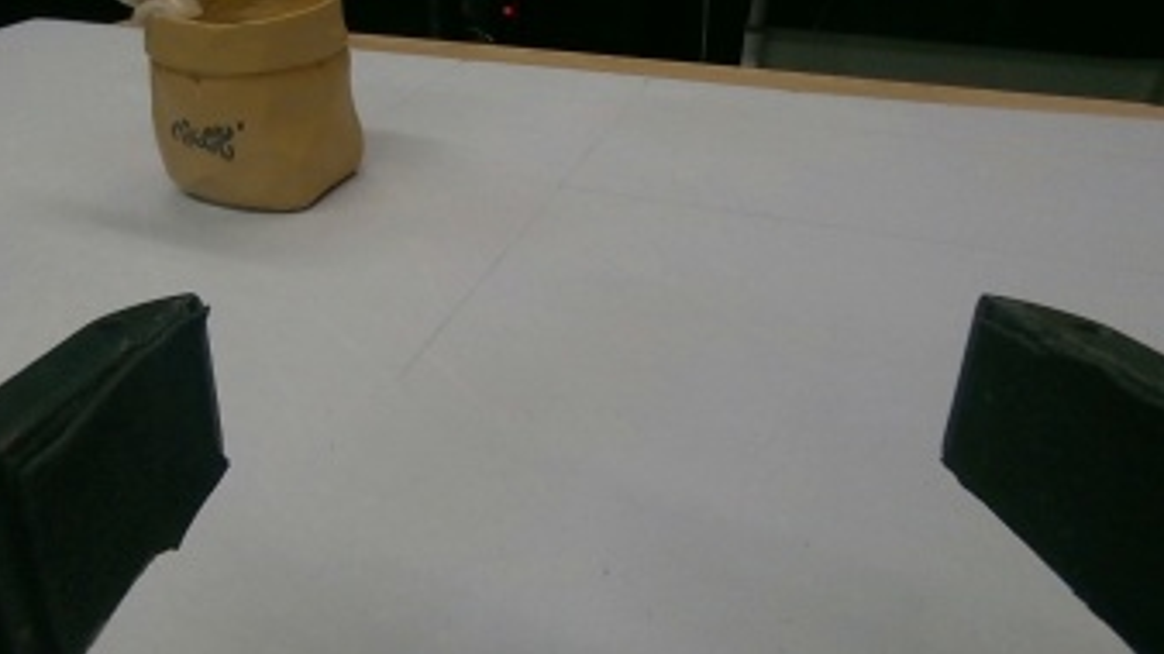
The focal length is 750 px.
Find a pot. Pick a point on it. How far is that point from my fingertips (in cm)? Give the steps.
Where the fingertips would meet: pixel (577, 356), depth ≈ 11.2 cm
Pot: pixel (256, 94), depth ≈ 27.9 cm
Ahead = object depth − fingertip depth = 27.9 − 11.2 = 16.7 cm
Right of the fingertips ≈ -10.7 cm
Down from the fingertips ≈ -8.6 cm
Total distance = √(ahead² + right² + down²) = √(16.7² + (-10.7)² + (-8.6)²) = 21.6 cm
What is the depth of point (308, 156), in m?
0.30
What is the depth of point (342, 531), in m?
0.17
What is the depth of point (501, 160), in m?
0.34
